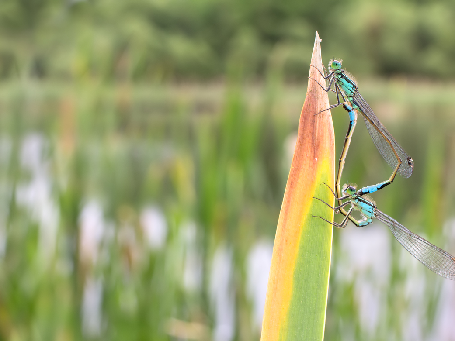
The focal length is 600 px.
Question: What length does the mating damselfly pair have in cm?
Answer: 4.0 cm

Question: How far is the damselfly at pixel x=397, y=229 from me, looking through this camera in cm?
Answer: 10.8 cm

